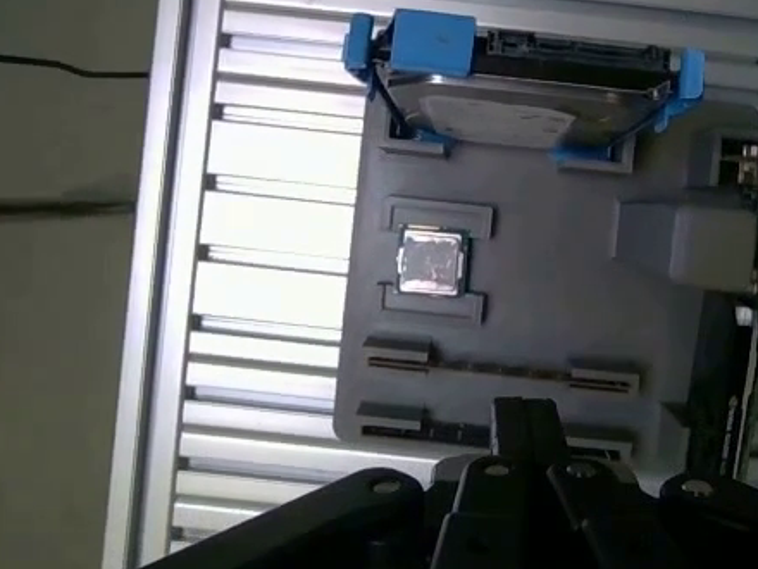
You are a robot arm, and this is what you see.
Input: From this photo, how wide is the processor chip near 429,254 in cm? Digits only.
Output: 3.5
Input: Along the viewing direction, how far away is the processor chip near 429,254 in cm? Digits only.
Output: 35.9
